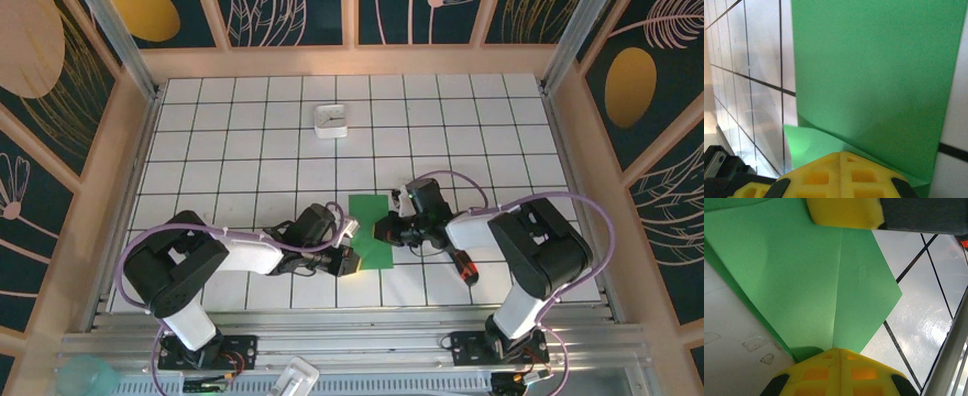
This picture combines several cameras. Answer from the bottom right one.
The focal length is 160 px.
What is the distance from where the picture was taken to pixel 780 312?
0.258 ft

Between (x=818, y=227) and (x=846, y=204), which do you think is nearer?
(x=846, y=204)

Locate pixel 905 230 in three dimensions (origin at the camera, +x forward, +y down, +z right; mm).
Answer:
(64, -27, 28)

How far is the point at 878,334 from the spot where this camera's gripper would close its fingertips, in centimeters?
4.0

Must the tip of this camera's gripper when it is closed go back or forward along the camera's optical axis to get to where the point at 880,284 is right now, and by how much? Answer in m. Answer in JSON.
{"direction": "forward", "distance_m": 0.029}

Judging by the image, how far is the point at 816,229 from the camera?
0.092 metres

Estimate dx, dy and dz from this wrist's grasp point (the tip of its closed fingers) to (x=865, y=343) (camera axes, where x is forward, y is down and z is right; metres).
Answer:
(0.017, -0.003, 0.019)

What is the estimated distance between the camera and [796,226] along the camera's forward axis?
8.4cm

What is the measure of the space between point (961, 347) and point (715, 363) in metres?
0.251

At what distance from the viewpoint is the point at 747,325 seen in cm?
7.1

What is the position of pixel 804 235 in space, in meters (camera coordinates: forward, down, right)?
(0.087, -0.033, -0.016)

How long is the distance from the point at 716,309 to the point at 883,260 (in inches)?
4.31

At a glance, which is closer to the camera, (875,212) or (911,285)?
(875,212)

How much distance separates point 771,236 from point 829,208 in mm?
30

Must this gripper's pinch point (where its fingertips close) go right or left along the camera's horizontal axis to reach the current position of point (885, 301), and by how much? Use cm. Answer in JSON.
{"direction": "right", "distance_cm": 3.7}

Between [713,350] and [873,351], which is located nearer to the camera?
[713,350]

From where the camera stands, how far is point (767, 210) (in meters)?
0.075

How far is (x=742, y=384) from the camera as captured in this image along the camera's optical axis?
0.068 m

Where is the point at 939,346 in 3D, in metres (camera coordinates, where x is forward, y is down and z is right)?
(0.174, 0.052, 0.112)

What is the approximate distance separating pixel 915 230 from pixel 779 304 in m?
0.067

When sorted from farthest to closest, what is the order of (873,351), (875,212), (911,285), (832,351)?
(911,285)
(873,351)
(832,351)
(875,212)

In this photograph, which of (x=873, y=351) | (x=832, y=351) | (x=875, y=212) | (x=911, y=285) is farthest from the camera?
(x=911, y=285)

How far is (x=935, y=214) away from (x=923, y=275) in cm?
11.3

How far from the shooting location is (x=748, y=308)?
2.80 inches

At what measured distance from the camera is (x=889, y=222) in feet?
0.207

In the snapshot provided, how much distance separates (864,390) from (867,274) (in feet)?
0.250

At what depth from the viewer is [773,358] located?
0.250 ft
